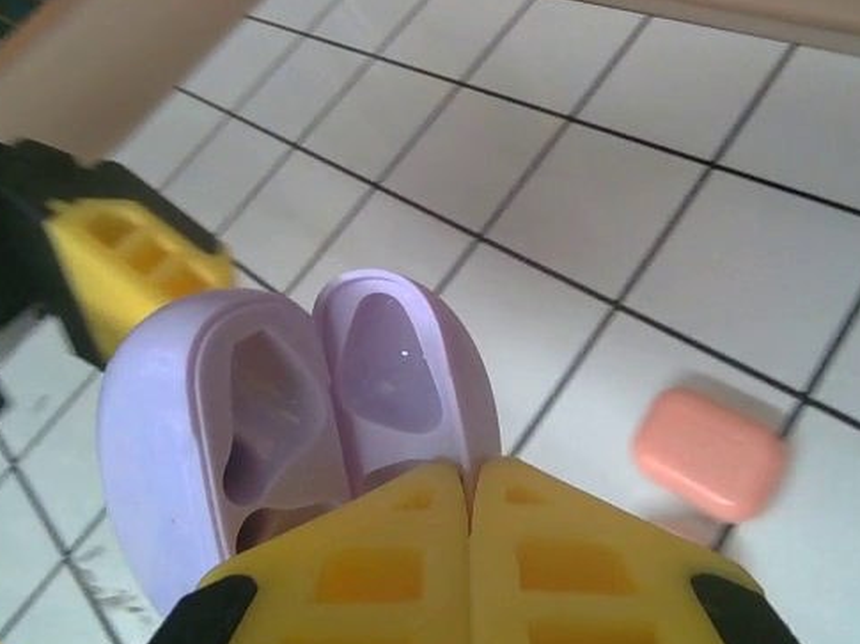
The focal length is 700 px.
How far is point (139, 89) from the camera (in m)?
0.71
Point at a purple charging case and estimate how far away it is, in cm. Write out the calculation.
Position in the image: (252, 414)
Edges: (103, 485), (469, 335)
Size in pixels = sqrt((469 - 103)**2 + (485 - 335)**2) = 396 px
Real size ~ 5.0 cm
Distance = focal length * real size / size in pixels = 700 * 5.0 / 396 = 8.8 cm
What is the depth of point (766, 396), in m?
0.32
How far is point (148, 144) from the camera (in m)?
0.64
